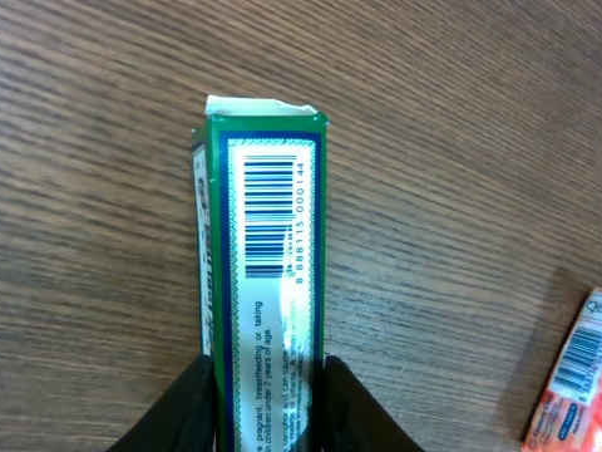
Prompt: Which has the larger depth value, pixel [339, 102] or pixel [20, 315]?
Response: pixel [339, 102]

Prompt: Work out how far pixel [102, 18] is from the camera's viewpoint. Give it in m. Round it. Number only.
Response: 0.09

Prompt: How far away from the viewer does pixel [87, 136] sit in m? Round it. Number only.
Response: 0.09

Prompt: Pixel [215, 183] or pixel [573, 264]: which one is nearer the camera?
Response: pixel [215, 183]

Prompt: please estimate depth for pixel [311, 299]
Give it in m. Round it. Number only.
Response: 0.08

